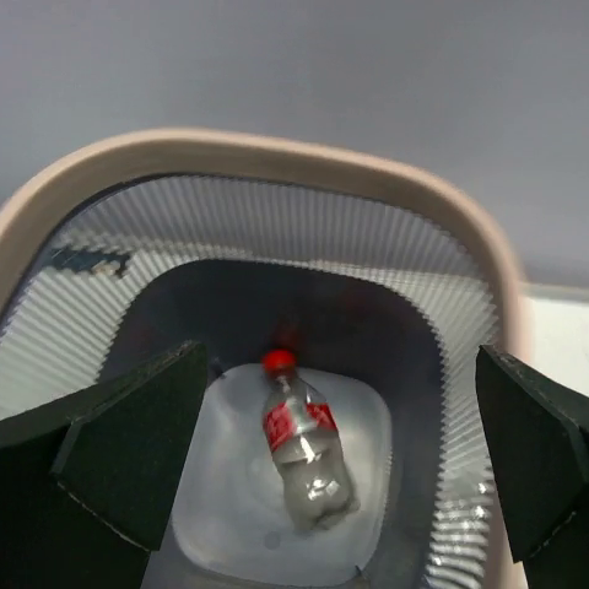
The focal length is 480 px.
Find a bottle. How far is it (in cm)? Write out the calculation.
Pixel: (301, 432)
Opposite edges: (277, 350), (329, 527)
Size in the image = sqrt((329 - 277)^2 + (527 - 350)^2) = 184 px
Real size ≈ 17.0 cm
Depth = focal length * real size / size in the image = 480 * 17.0 / 184 = 44.3 cm
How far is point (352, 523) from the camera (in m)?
0.441
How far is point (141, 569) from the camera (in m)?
0.108
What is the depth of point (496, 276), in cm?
23.6
